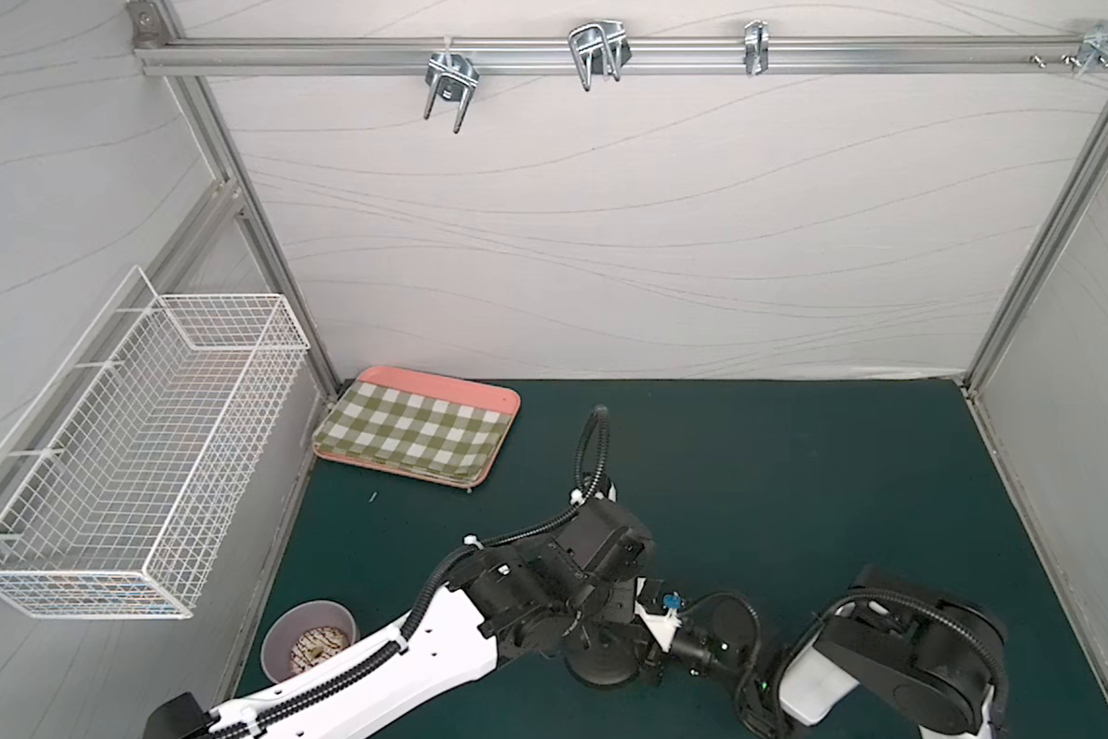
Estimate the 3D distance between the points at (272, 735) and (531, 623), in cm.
18.0
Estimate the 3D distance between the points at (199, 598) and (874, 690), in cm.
59.5
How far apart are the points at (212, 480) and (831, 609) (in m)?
0.58
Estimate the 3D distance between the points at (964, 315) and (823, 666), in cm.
83.7
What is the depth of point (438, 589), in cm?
51.3
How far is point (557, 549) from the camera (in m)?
0.58
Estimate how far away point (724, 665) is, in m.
0.74
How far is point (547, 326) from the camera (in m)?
1.19
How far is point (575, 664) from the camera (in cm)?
90.7
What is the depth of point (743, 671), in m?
0.74
